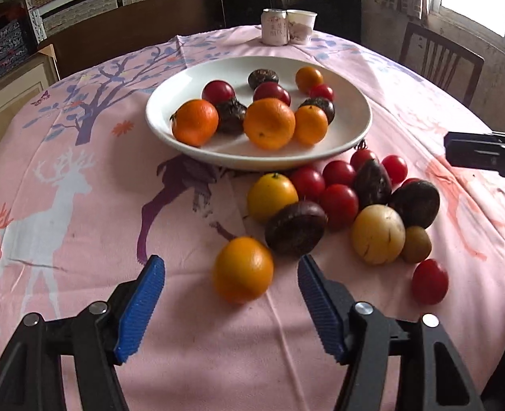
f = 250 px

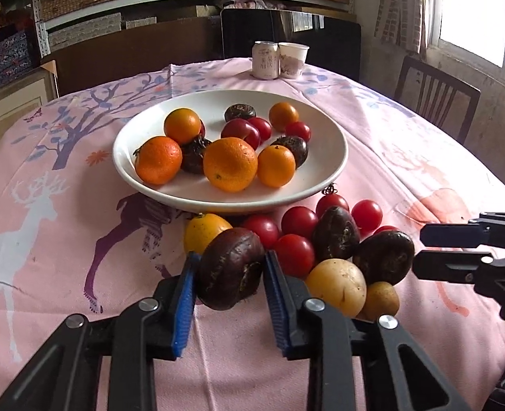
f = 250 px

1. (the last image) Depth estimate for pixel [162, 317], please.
73 mm.
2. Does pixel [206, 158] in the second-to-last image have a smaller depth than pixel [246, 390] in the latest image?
No.
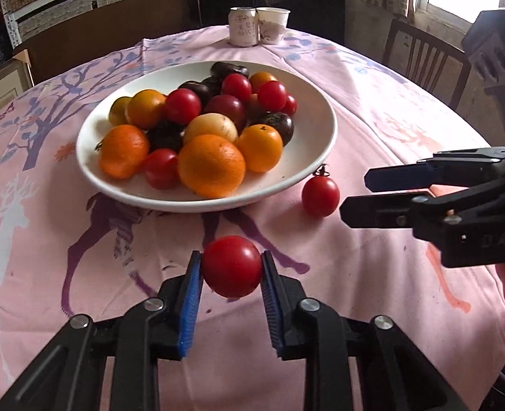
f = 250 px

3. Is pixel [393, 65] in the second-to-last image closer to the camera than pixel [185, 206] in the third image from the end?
No.
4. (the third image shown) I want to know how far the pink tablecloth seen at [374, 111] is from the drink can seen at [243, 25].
333 mm.
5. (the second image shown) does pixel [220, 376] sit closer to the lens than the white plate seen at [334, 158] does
Yes.
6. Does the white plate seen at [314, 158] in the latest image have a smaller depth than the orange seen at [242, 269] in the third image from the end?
No.
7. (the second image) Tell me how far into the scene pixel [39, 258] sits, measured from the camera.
156 mm.
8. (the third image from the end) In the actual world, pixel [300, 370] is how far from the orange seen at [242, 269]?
72 mm.
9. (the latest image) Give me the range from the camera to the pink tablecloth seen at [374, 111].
292 mm.
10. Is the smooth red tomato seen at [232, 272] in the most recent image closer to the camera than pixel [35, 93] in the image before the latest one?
Yes.
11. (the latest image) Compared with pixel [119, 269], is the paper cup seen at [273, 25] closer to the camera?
No.
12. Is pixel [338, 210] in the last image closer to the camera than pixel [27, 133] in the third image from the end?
Yes.
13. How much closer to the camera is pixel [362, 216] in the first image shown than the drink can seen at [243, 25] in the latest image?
259 mm.
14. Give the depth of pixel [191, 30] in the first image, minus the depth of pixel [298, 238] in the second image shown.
815 mm.
